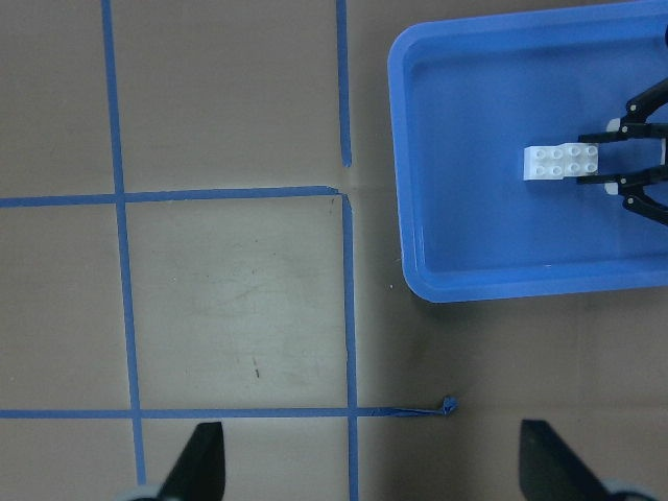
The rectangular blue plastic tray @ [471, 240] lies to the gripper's right.
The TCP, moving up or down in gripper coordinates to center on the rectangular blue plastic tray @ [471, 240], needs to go 3.1 cm up.
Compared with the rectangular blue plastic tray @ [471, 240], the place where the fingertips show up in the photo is lower.
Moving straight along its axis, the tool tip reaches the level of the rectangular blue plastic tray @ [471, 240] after 34.4 cm.
